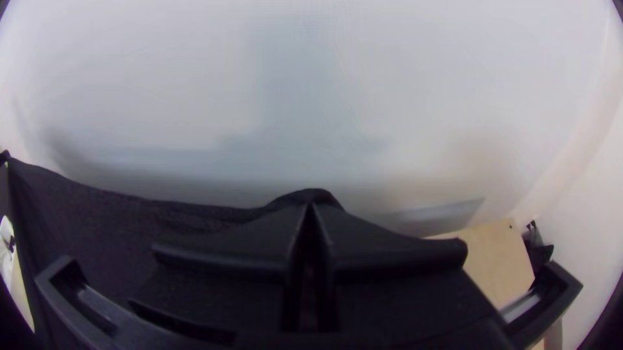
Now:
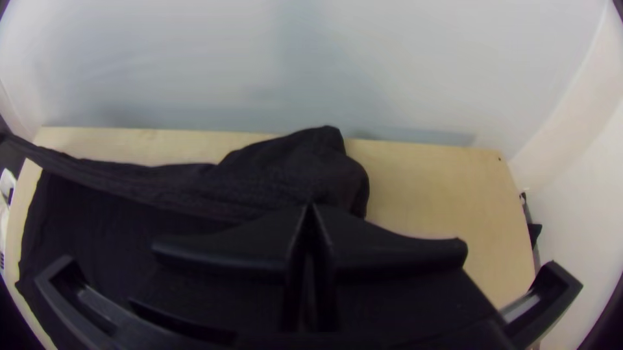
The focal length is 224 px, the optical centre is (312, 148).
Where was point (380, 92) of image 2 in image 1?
[386, 186]
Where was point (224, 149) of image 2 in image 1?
hidden
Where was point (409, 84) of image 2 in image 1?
[417, 173]
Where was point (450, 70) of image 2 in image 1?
[461, 151]
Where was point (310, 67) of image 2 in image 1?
[307, 173]
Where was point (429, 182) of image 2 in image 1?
hidden
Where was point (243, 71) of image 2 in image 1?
[233, 179]
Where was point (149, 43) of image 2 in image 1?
[126, 144]
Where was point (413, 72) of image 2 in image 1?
[421, 162]
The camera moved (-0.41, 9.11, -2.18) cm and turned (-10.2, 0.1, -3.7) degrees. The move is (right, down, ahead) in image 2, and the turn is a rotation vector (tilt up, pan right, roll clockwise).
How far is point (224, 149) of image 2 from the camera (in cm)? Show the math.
Match in image 1: hidden, so can't triangulate
Depth ≈ 27.8 cm
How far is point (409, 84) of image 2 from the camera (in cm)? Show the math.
Match in image 1: (417, 173)
Lens distortion: too large to triangulate
Depth ≈ 30.7 cm
